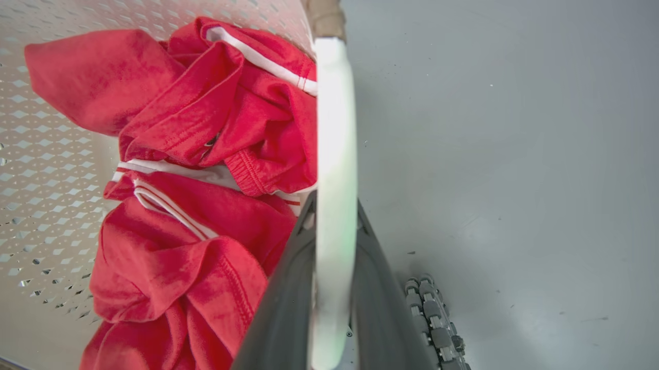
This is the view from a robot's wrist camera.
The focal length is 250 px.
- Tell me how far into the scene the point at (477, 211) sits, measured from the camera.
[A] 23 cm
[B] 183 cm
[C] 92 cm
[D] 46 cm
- [A] 23 cm
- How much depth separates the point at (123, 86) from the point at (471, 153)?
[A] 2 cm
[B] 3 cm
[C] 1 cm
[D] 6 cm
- [D] 6 cm
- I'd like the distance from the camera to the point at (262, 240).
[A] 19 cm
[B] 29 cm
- [A] 19 cm
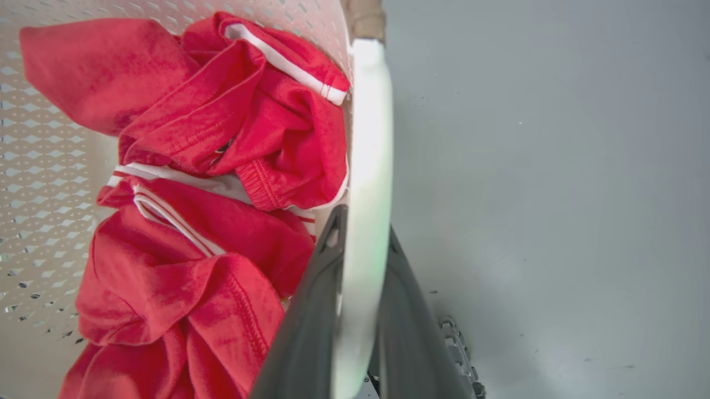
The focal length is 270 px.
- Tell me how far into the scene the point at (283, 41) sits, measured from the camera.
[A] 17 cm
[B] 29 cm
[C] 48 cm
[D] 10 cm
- [A] 17 cm
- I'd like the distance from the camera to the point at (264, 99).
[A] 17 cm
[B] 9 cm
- [A] 17 cm
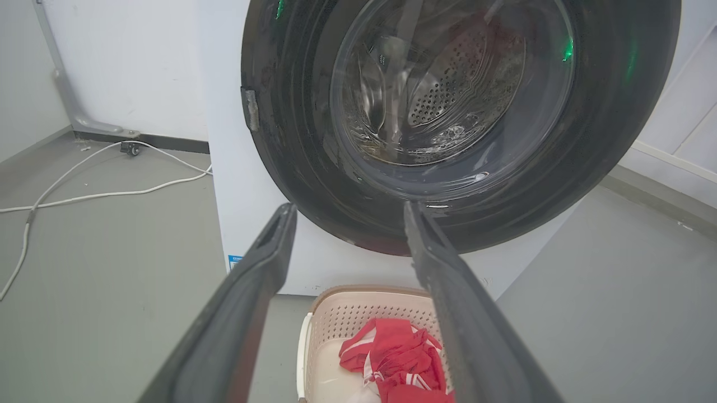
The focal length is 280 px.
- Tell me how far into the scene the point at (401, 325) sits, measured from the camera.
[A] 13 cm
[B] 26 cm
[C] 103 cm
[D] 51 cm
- [D] 51 cm
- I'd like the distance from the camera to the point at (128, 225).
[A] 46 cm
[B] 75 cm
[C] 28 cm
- [B] 75 cm
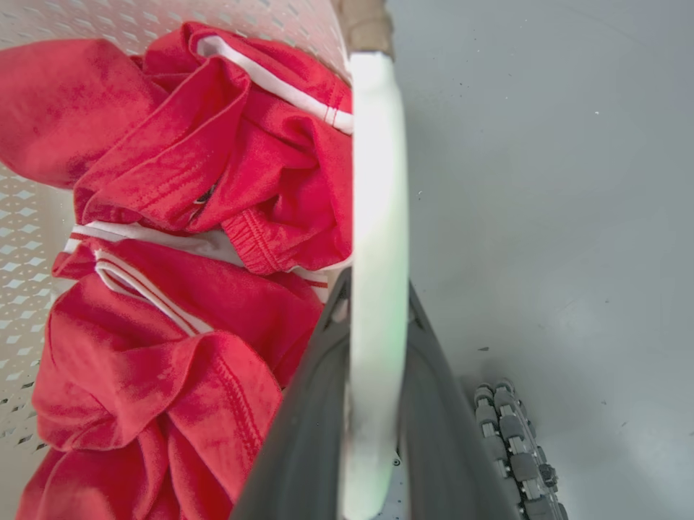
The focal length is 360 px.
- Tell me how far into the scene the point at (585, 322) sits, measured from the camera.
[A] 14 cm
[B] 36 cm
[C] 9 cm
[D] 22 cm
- [D] 22 cm
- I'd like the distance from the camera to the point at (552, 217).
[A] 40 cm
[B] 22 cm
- [B] 22 cm
